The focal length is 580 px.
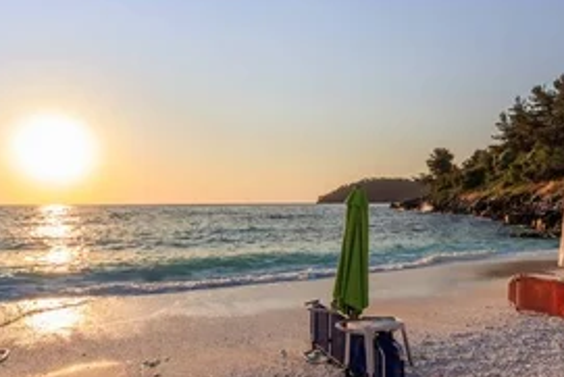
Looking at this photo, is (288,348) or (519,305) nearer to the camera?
(288,348)

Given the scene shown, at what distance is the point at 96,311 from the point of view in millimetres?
13720

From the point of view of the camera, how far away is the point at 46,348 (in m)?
9.79

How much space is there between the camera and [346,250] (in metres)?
7.88

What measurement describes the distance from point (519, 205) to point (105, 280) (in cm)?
4585

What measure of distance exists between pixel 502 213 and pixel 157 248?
3641cm

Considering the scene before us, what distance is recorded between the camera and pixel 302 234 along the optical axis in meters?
50.3

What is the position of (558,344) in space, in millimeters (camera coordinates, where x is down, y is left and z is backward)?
(2502, -4444, -8749)

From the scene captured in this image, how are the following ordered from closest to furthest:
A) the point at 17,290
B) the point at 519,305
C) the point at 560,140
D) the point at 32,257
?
the point at 519,305
the point at 17,290
the point at 32,257
the point at 560,140

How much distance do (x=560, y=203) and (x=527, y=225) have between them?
4.57 metres

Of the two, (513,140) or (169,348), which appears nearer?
(169,348)

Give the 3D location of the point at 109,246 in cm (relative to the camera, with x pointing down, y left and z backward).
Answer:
(405, 1135, -3973)

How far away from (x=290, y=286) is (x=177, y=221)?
202ft

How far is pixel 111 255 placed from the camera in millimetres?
33361

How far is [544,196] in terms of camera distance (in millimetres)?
54863

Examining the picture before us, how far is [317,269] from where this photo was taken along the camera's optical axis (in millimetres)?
21447

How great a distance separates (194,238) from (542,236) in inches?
1001

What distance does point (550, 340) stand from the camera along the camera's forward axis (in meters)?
9.03

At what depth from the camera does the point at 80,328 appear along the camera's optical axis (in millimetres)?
11660

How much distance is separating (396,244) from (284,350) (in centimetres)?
2715

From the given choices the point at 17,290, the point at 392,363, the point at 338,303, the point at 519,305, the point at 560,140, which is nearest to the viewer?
the point at 392,363

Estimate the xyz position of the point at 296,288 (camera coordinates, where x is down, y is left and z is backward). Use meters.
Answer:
(2.90, -0.46, -16.47)
